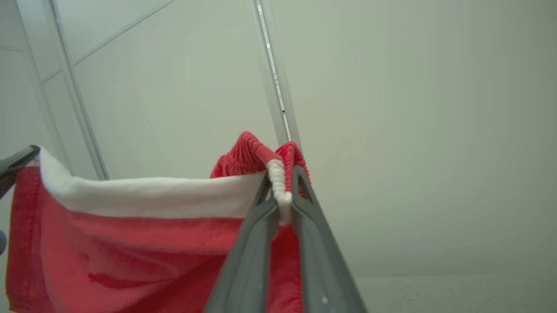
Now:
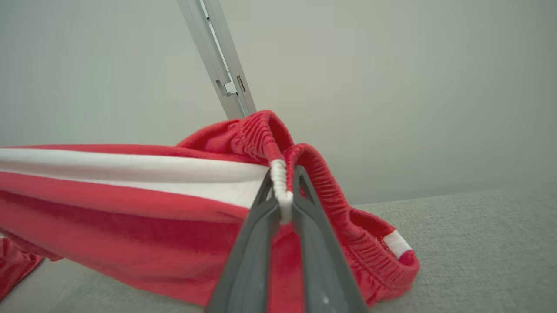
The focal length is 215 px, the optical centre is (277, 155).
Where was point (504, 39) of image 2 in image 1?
[485, 179]
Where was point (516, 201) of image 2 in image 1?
[472, 281]
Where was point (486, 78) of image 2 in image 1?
[477, 201]
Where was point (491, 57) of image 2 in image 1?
[478, 188]
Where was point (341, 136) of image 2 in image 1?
[376, 228]
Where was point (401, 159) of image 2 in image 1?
[423, 252]
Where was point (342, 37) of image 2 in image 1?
[376, 168]
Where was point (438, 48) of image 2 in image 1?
[440, 180]
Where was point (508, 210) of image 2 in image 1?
[465, 285]
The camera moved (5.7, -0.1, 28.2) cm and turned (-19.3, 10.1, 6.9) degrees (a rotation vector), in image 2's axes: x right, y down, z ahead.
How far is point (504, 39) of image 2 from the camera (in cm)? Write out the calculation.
In image 1: (485, 179)
Lens distortion: too large to triangulate
Depth ≈ 34.8 cm
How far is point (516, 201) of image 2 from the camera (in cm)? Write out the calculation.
In image 1: (472, 281)
Lens distortion: too large to triangulate
Depth ≈ 20.9 cm
